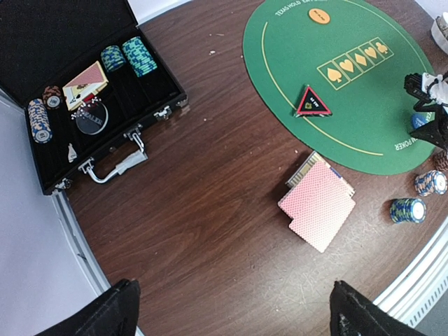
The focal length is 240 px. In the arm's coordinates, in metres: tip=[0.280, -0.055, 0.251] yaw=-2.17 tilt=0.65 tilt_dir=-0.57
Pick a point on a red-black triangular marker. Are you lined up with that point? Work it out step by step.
Red-black triangular marker: at (311, 106)
Spot straight below the gripper: (235, 249)
Error right in the picture ≈ 0.126 m
Error up in the picture ≈ 0.222 m
Picture right, in the arm's axes = (cos(yaw), sin(yaw)) = (cos(-2.17), sin(-2.17)) = (-0.564, -0.826)
Picture up, in the arm's axes = (-sin(yaw), cos(yaw)) = (0.826, -0.564)
Move = error right × picture right + error up × picture up = 0.126 × (-0.564, -0.826) + 0.222 × (0.826, -0.564) = (0.112, -0.229) m
New position = tip + move = (0.280, -0.055) + (0.112, -0.229) = (0.392, -0.284) m
Distance to move = √(0.112² + (-0.229)²) = 0.255 m
Lined up (within 0.02 m)? 0.255 ≥ 0.02, so no
